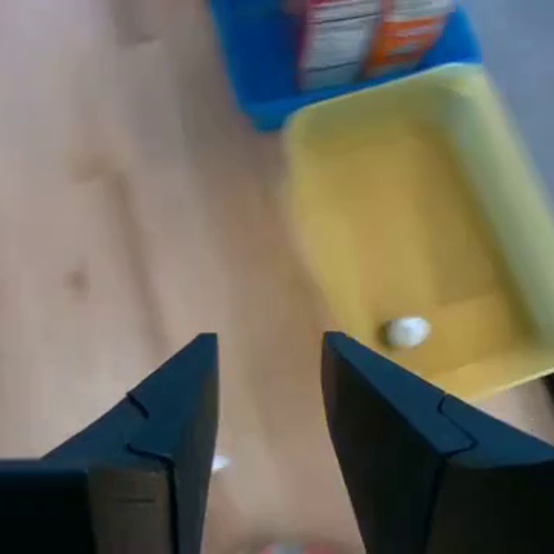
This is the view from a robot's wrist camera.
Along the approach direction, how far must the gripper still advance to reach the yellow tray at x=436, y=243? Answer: 23.5 cm
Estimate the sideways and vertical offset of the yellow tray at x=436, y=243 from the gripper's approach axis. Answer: right 12.9 cm and down 4.5 cm
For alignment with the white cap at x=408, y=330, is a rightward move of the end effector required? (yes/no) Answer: yes
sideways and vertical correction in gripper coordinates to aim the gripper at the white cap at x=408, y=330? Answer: right 9.8 cm and down 8.6 cm
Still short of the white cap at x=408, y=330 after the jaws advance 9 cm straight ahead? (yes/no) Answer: yes
